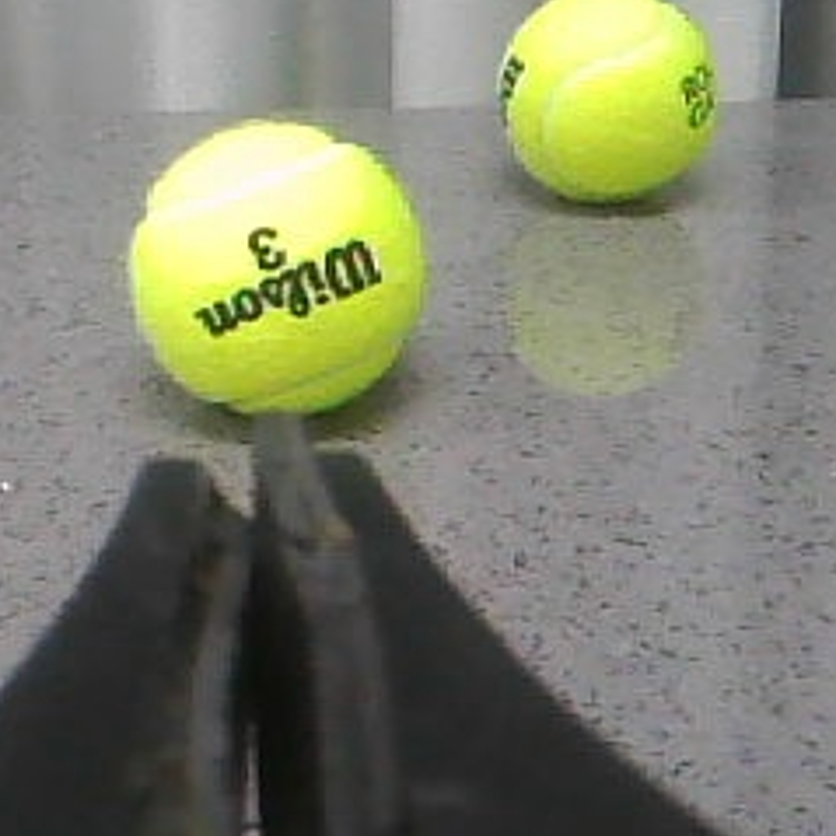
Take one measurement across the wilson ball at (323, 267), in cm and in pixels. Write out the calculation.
Physical span ≈ 6.8 cm
Edge pixels: (131, 267), (428, 267)
Apparent span = 428 - 131 = 297 px
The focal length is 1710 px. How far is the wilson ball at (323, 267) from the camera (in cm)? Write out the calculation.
Depth = focal length × physical span / apparent span = 1710 × 6.8 / 297 = 39.2 cm
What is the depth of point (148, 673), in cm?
8.4
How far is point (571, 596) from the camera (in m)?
0.324
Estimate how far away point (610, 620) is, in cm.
31.5
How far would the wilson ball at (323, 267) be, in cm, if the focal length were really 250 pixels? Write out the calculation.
Depth = focal length × physical span / apparent span = 250 × 6.8 / 297 = 5.7 cm
